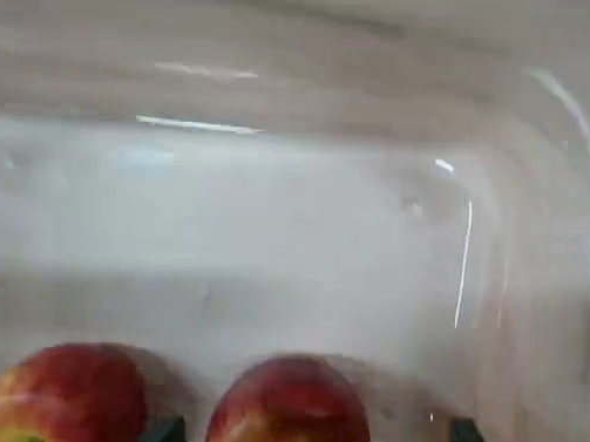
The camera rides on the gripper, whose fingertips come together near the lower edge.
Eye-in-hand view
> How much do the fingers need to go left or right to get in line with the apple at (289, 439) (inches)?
Left by 0.6 inches
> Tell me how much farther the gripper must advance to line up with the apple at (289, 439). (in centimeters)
2.4 centimeters
